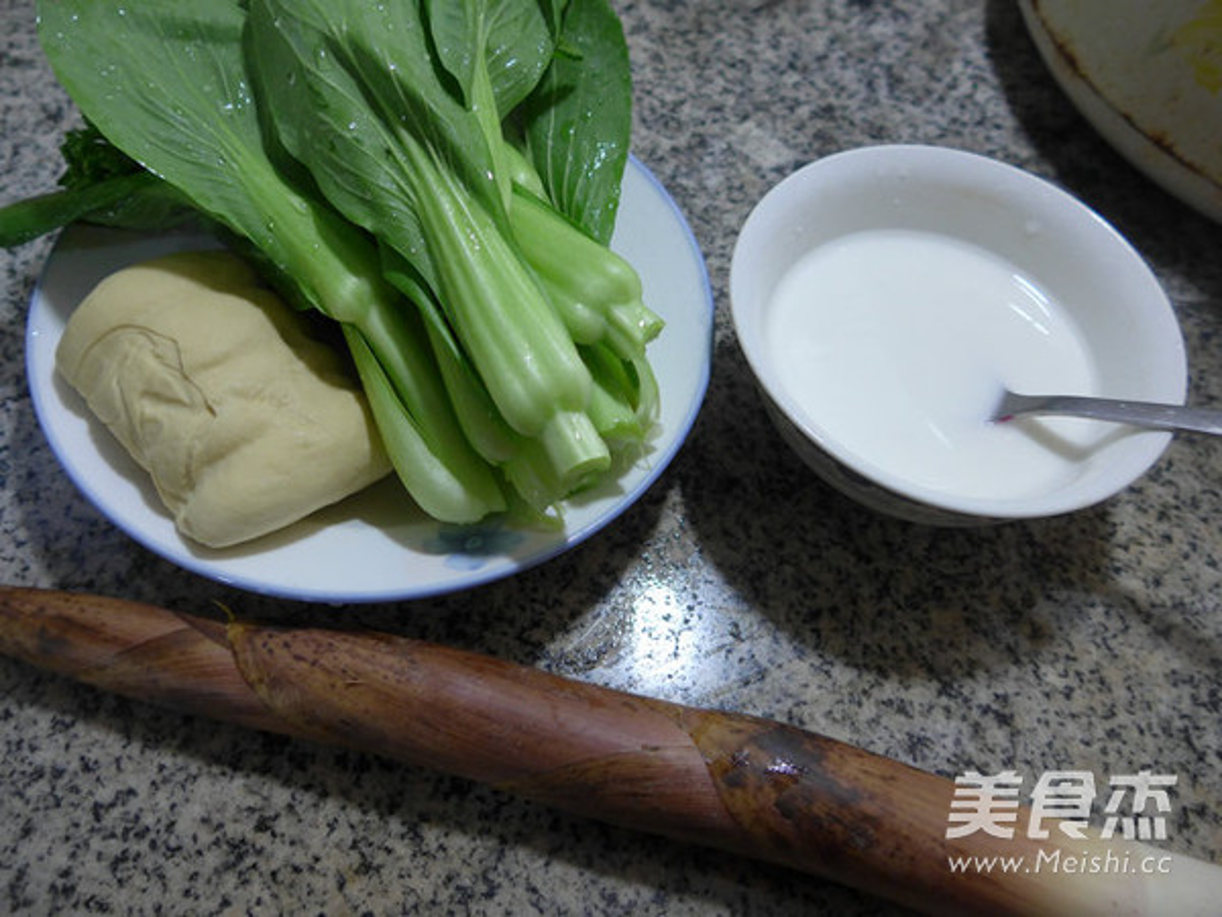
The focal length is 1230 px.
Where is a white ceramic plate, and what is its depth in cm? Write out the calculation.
Position in the image: (375, 514)
Endpoints: (70, 471), (699, 398)
Size in pixels = √((699 - 70)² + (471 - 398)²) = 633 px
Physical size ≈ 15.8 cm
Distance from the camera = focal length × physical size / size in pixels = 1230 × 15.8 / 633 = 30.7 cm
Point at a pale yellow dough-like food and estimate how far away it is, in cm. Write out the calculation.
Position in the image: (218, 394)
Endpoints: (96, 288), (345, 496)
Size in pixels = √((345 - 96)² + (496 - 288)²) = 324 px
Physical size ≈ 7.8 cm
Distance from the camera = focal length × physical size / size in pixels = 1230 × 7.8 / 324 = 29.6 cm
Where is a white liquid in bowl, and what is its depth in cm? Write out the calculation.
Position in the image: (931, 361)
Endpoints: (781, 284), (1086, 447)
Size in pixels = √((1086 - 781)² + (447 - 284)²) = 346 px
Physical size ≈ 9.8 cm
Distance from the camera = focal length × physical size / size in pixels = 1230 × 9.8 / 346 = 34.8 cm
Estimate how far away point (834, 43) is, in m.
0.469
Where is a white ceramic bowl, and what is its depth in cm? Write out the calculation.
Position in the image: (917, 345)
Endpoints: (738, 243), (1165, 435)
Size in pixels = √((1165 - 738)² + (435 - 243)²) = 468 px
Physical size ≈ 13.2 cm
Distance from the camera = focal length × physical size / size in pixels = 1230 × 13.2 / 468 = 34.7 cm
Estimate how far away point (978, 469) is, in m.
0.329
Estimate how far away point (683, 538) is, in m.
0.345
